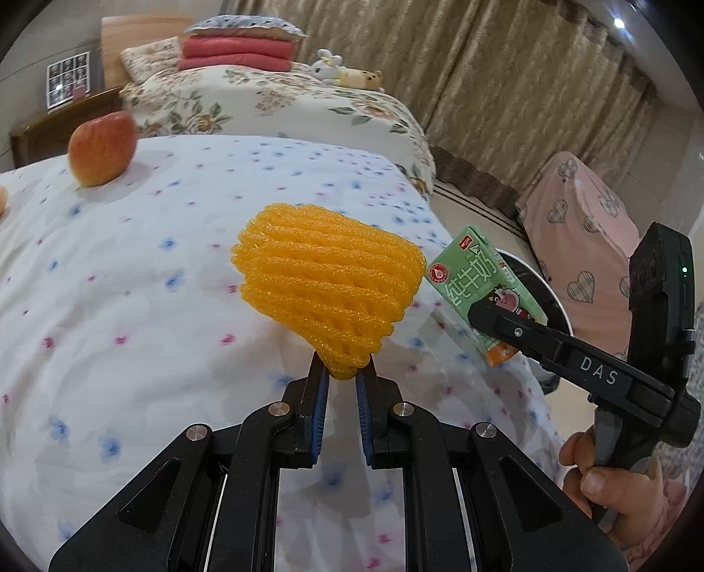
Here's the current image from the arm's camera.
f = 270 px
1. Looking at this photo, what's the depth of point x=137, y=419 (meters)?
0.095
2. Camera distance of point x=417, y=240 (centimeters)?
26.1
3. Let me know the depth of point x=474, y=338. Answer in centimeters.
19.5
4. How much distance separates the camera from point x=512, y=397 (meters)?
0.164
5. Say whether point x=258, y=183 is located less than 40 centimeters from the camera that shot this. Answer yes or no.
yes
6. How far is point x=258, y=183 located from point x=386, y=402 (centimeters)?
24.9
